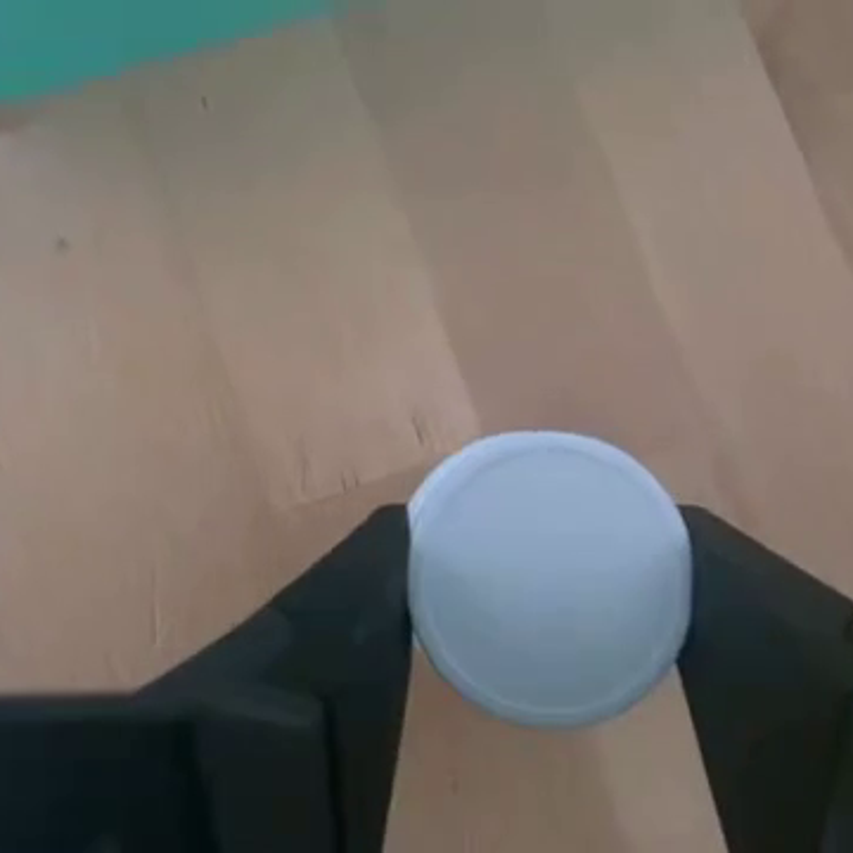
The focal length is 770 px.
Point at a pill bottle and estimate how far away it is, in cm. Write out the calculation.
Location: (548, 576)
Endpoints: (550, 432), (550, 726)
Span in pixels = 726 − 432 = 294 px
True span ≈ 3.5 cm
Distance = focal length × true span ÷ span in pixels = 770 × 3.5 ÷ 294 = 9.2 cm
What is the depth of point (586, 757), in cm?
15.5
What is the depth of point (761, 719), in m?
0.074
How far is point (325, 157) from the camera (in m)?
0.170
